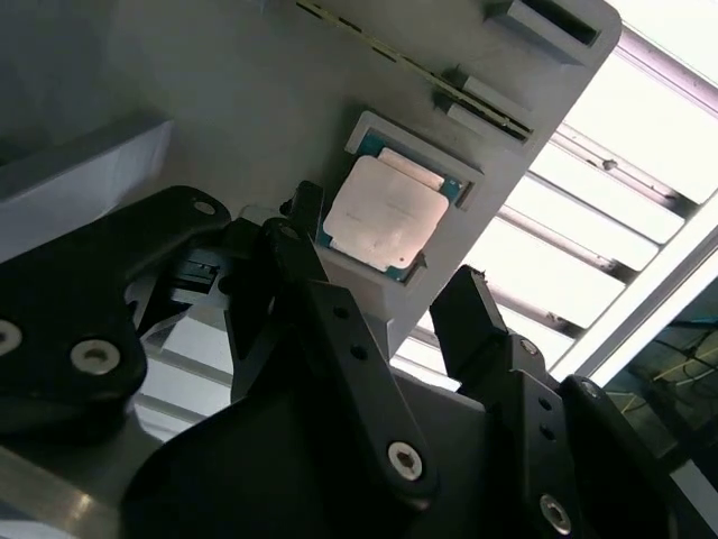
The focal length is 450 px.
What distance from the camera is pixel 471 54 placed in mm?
170

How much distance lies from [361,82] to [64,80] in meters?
0.120

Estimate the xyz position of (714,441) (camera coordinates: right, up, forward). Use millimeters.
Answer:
(1088, -532, 1340)

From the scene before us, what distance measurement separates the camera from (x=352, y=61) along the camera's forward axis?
0.562 feet

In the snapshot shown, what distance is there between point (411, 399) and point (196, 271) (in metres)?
0.055

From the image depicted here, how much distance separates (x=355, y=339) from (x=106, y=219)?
0.054m

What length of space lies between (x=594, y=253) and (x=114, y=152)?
0.213 meters

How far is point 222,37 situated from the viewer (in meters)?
0.168

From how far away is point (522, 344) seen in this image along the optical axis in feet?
0.388

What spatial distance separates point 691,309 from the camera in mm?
1205

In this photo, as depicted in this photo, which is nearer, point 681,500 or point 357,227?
point 681,500

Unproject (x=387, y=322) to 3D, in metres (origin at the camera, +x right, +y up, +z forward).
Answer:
(0.016, -0.029, 0.229)

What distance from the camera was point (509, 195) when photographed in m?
0.204

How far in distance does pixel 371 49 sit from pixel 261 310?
0.390ft

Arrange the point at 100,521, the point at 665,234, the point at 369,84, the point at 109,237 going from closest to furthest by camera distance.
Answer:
the point at 100,521 < the point at 109,237 < the point at 369,84 < the point at 665,234

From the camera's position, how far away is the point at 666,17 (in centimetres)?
17.0

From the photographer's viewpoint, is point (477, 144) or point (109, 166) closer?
point (109, 166)

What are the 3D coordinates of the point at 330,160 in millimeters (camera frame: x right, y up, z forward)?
(-12, 46, 190)

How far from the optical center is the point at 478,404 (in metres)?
0.093

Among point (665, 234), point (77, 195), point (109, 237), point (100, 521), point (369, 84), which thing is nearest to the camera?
point (100, 521)

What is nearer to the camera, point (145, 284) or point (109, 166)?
point (145, 284)

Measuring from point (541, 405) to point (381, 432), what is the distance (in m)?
0.044

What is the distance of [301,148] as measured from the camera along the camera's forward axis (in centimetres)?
18.7
